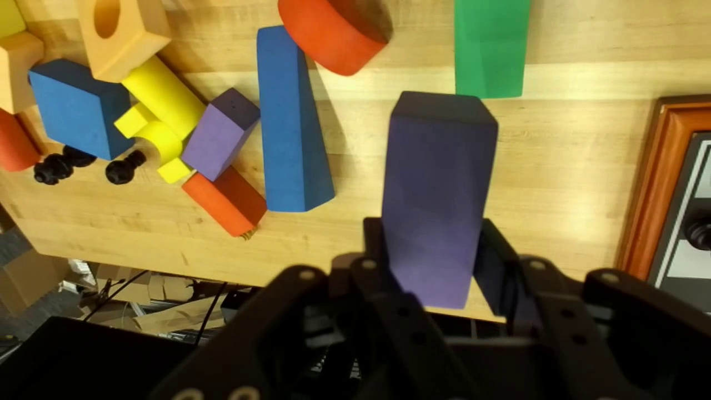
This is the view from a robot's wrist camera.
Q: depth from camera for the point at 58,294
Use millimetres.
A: 2371 mm
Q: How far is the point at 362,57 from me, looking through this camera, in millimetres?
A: 295 mm
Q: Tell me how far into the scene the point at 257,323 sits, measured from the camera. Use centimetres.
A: 9.6 cm
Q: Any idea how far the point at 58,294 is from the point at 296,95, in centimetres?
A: 272.8 cm
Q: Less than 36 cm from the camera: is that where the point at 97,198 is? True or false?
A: false
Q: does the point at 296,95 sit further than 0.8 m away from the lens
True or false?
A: false
